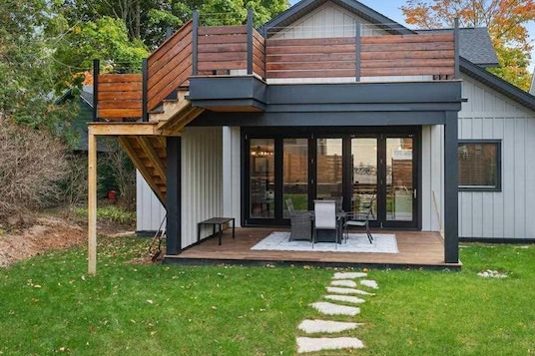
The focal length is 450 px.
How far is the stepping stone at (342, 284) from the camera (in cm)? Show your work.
Edge pixels: (330, 281), (356, 284)
Real span ~ 34.8 cm
Span in the image = sqrt((356 - 330)**2 + (284 - 281)**2) = 26 px
Depth = focal length * real span / span in the image = 450 * 34.8 / 26 = 602.3 cm
